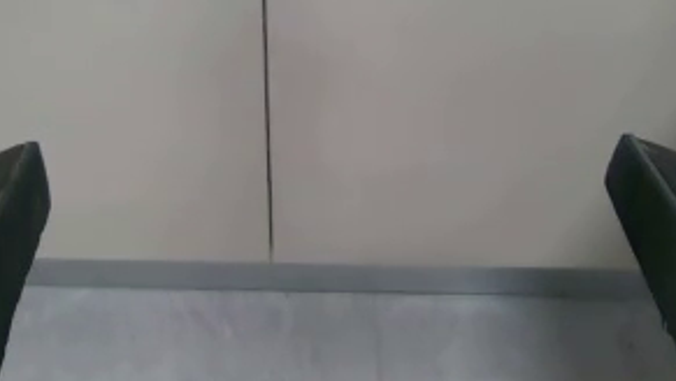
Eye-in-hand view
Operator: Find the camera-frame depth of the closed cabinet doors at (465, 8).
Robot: 63.4 cm
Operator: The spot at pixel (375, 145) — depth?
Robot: 73.6 cm
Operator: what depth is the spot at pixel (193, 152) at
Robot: 73.4 cm
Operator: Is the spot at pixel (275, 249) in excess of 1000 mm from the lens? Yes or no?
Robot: No
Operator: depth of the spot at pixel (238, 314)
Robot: 93.8 cm
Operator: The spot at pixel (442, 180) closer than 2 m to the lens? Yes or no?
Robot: Yes
